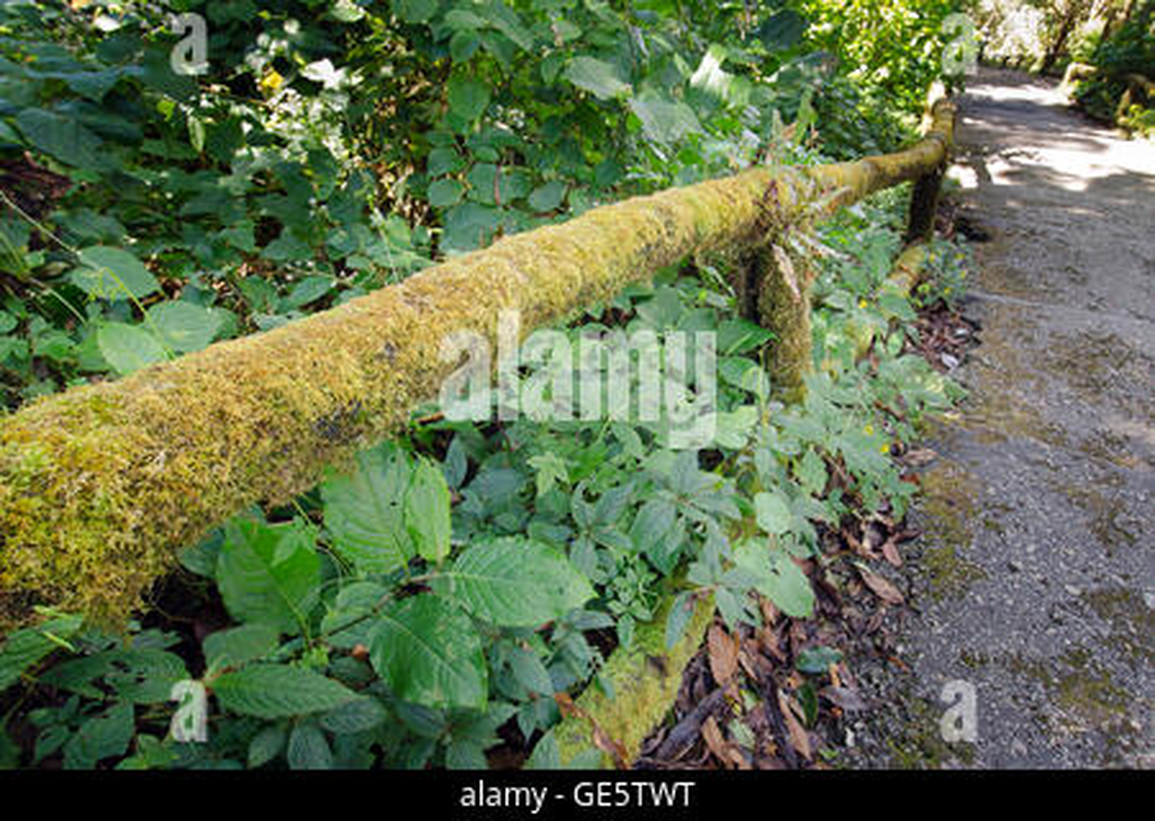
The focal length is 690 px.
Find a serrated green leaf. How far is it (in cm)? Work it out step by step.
Position in the image: (278, 691)
Edges: (214, 688), (355, 694)
Size in pixels = √((355 - 214)² + (694 - 688)²) = 141 px
True size ≈ 10.3 cm
Distance from the camera = focal length × true size / size in pixels = 690 × 10.3 / 141 = 50.4 cm
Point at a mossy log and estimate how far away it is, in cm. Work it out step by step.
Position in the image: (635, 686)
Edges: (568, 763), (712, 596)
Size in pixels = √((712 - 568)² + (763 - 596)²) = 221 px
True size ≈ 25.5 cm
Distance from the camera = focal length × true size / size in pixels = 690 × 25.5 / 221 = 79.6 cm
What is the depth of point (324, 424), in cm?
52.2
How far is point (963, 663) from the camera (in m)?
1.068
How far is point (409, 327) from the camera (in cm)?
57.5
